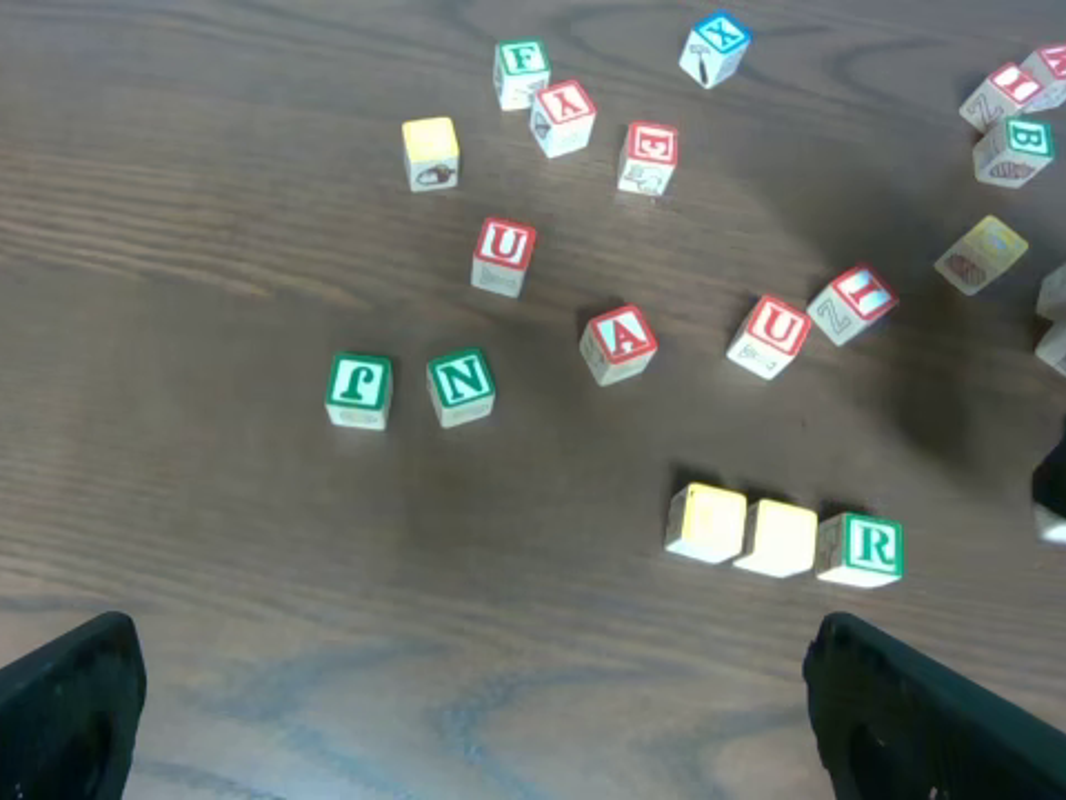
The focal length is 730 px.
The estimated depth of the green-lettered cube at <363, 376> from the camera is 38 centimetres.
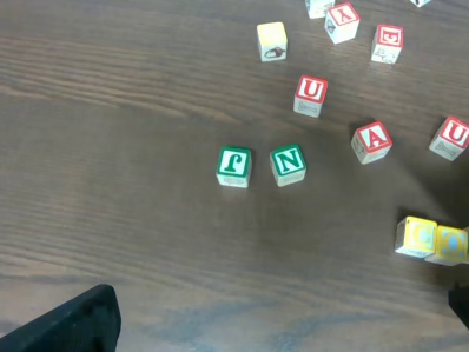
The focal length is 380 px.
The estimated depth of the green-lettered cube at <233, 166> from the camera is 37 centimetres.
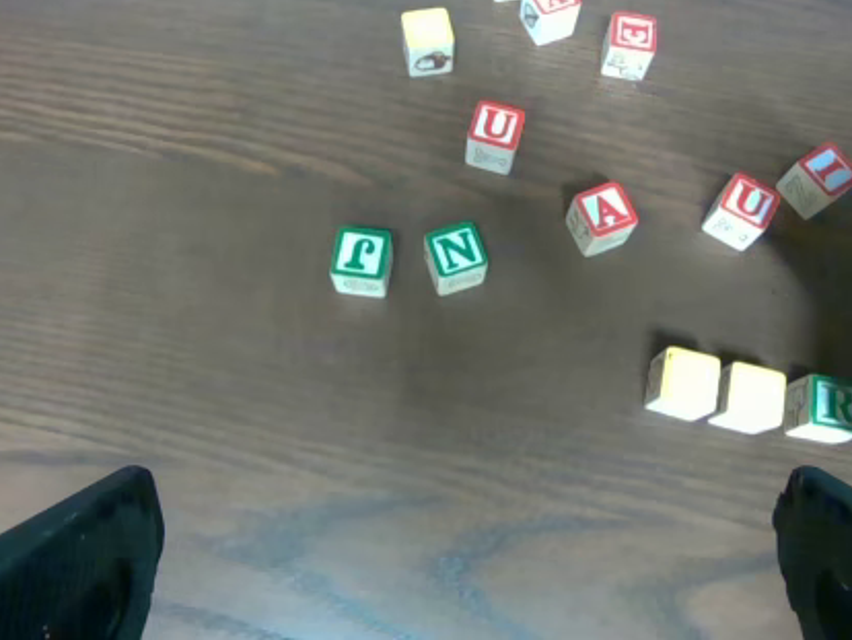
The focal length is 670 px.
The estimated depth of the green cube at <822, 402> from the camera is 36 centimetres.
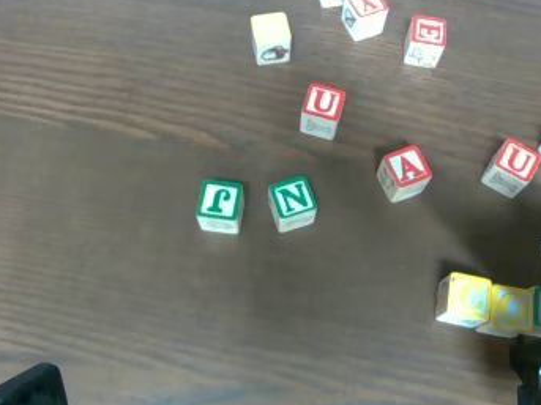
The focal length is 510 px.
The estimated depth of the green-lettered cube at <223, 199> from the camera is 37 centimetres.
